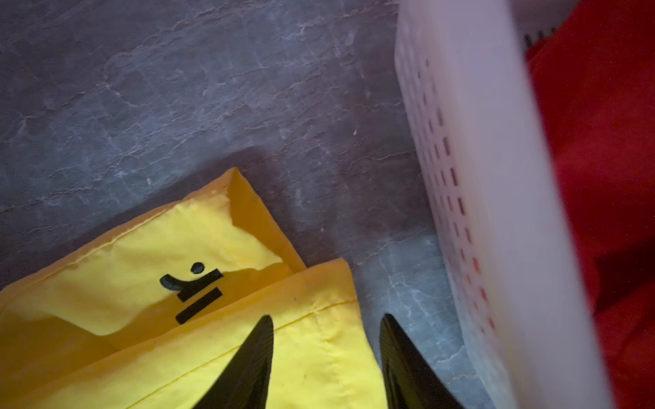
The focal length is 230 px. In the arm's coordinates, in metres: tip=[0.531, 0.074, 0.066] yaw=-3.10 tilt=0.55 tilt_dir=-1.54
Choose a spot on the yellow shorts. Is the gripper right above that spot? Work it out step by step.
Yellow shorts: pixel (318, 354)
Where the gripper would land: (320, 310)
Error right in the picture ≈ 0.000 m
Error up in the picture ≈ -0.023 m
Picture right, in the arm's axes = (cos(yaw), sin(yaw)) = (cos(-3.10), sin(-3.10)) = (-0.999, -0.042)
Picture up, in the arm's axes = (-sin(yaw), cos(yaw)) = (0.042, -0.999)
Move = error right × picture right + error up × picture up = 0.000 × (-0.999, -0.042) + (-0.023) × (0.042, -0.999) = (-0.001, 0.023) m
New position = tip + move = (0.531, 0.074) + (-0.001, 0.023) = (0.530, 0.097) m
Distance to move = √((-0.001)² + 0.023²) = 0.023 m
Lined up (within 0.02 m)? 0.023 ≥ 0.02, so no
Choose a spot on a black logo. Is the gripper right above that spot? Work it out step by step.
Black logo: pixel (193, 289)
Where the gripper would land: (320, 310)
Error right in the picture ≈ -0.070 m
Error up in the picture ≈ 0.007 m
Picture right, in the arm's axes = (cos(yaw), sin(yaw)) = (cos(-3.10), sin(-3.10)) = (-0.999, -0.042)
Picture up, in the arm's axes = (-sin(yaw), cos(yaw)) = (0.042, -0.999)
Move = error right × picture right + error up × picture up = -0.070 × (-0.999, -0.042) + 0.007 × (0.042, -0.999) = (0.070, -0.004) m
New position = tip + move = (0.531, 0.074) + (0.070, -0.004) = (0.601, 0.070) m
Distance to move = √(0.070² + (-0.004)²) = 0.070 m
Lined up (within 0.02 m)? 0.070 ≥ 0.02, so no
